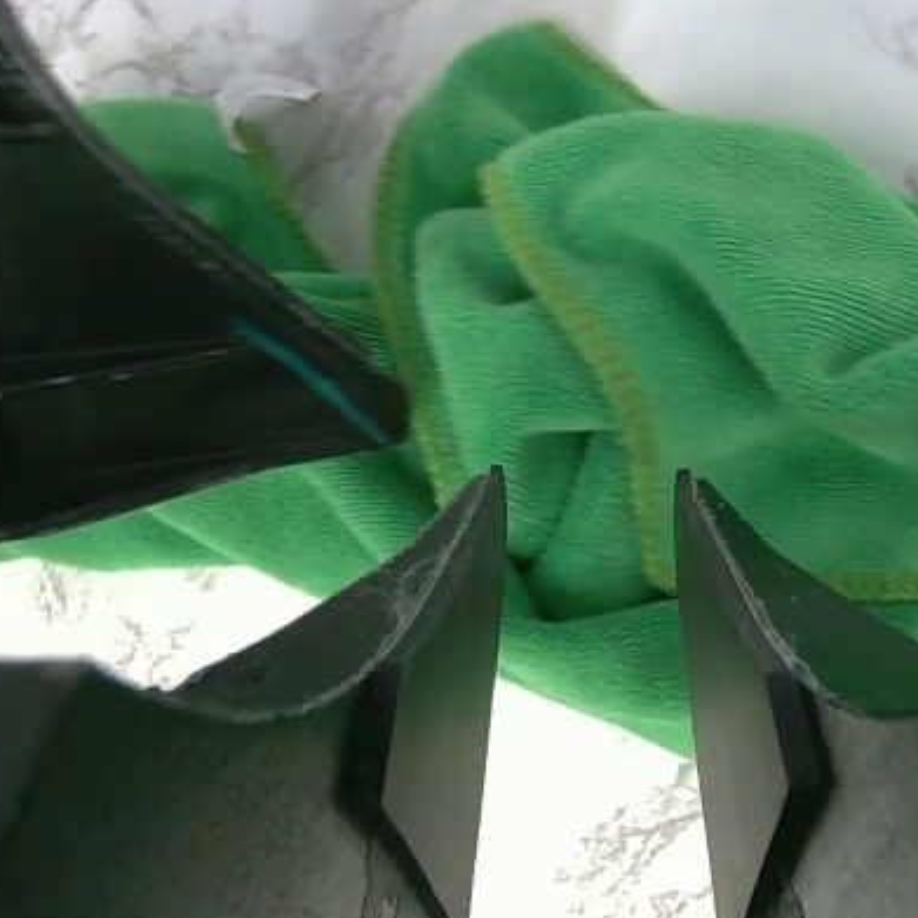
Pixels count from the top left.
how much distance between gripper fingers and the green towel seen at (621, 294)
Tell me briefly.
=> The distance from the fingertips to the green towel seen at (621, 294) is 4.2 centimeters.
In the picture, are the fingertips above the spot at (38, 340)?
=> No.
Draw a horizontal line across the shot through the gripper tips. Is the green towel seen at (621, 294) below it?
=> No.
